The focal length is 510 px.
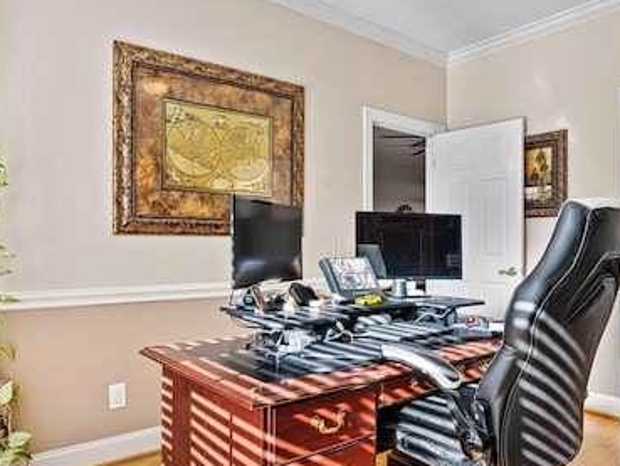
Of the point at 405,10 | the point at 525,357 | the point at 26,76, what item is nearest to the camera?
the point at 525,357

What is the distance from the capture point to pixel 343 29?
372 centimetres

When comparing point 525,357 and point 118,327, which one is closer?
point 525,357

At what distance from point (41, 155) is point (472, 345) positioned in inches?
84.3

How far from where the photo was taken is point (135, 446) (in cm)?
278

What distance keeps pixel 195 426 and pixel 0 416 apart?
47.5 inches

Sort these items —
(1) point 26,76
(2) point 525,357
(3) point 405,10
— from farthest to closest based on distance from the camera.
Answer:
(3) point 405,10, (1) point 26,76, (2) point 525,357

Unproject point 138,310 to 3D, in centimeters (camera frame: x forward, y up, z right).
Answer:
(282, -42, -91)

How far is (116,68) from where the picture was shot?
9.04 feet

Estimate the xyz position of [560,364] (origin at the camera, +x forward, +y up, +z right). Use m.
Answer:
(1.38, -0.37, 0.70)

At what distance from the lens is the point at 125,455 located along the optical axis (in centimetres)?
274

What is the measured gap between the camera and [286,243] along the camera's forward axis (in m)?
2.21

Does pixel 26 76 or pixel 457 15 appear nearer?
pixel 26 76

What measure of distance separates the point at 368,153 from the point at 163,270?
1.76m

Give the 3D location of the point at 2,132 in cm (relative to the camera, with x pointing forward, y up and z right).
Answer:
(245, 45, -138)

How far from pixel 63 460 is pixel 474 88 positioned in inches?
151

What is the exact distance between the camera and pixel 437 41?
4128mm

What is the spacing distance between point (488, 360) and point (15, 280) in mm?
2111

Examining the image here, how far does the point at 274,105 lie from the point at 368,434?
233 centimetres

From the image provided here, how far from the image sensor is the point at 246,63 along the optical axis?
127 inches

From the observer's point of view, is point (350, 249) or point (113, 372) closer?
point (113, 372)

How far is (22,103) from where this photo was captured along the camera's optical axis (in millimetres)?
2499

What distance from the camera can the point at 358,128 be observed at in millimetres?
3808
